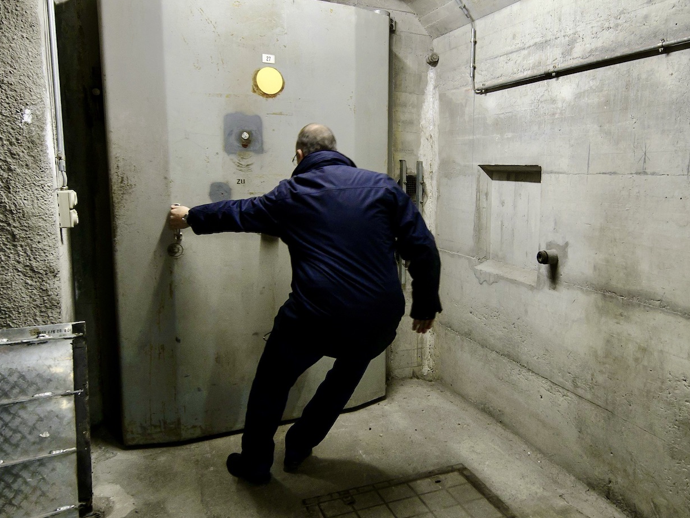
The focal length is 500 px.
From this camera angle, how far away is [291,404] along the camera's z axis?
2.65m

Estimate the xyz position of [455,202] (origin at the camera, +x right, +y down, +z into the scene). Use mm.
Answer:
(641, -333, 3005)

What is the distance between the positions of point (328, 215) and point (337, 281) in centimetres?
26

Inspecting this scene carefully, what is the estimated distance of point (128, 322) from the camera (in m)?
2.25

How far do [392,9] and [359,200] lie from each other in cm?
167

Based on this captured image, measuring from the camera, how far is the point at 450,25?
9.60ft

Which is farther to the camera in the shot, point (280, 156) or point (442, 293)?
point (442, 293)

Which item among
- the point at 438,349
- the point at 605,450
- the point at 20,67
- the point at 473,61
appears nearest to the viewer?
the point at 20,67

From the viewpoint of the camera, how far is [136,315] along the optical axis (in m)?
2.25

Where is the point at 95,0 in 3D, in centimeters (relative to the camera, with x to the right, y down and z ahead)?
(-115, -119, 222)

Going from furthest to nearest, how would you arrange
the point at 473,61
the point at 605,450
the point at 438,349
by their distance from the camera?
the point at 438,349, the point at 473,61, the point at 605,450

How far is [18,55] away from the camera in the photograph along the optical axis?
1.57 meters

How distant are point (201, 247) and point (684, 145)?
1.94 m

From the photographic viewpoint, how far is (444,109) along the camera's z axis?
10.0ft

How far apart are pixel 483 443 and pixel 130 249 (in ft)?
6.38

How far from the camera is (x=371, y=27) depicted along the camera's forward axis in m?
2.54

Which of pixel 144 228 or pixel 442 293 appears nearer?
pixel 144 228

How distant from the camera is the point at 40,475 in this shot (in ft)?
5.70

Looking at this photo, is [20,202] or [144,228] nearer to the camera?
[20,202]

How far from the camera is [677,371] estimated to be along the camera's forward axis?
1877 mm

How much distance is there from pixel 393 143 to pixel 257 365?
60.9 inches

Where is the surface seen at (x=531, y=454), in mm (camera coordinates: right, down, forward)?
(885, 936, 2487)

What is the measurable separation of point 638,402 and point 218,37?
90.5 inches
